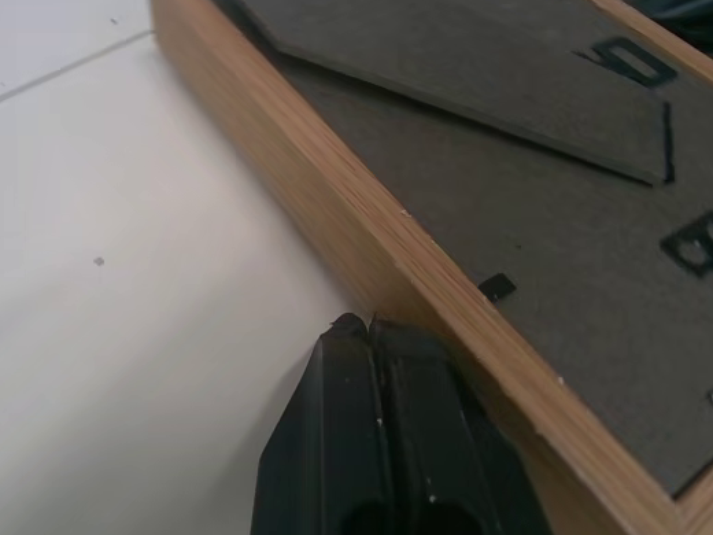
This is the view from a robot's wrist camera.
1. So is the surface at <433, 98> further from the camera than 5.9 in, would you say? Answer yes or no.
no
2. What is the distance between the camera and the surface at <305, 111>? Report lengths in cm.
Seen from the camera, the surface at <305, 111> lies at a depth of 11.4 cm.
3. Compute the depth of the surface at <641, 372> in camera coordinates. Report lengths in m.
In this image, the depth of the surface at <641, 372> is roughly 0.093 m.
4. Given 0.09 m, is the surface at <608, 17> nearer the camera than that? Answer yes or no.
no
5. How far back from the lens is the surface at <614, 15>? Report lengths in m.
The range from the camera to the surface at <614, 15> is 0.176 m.
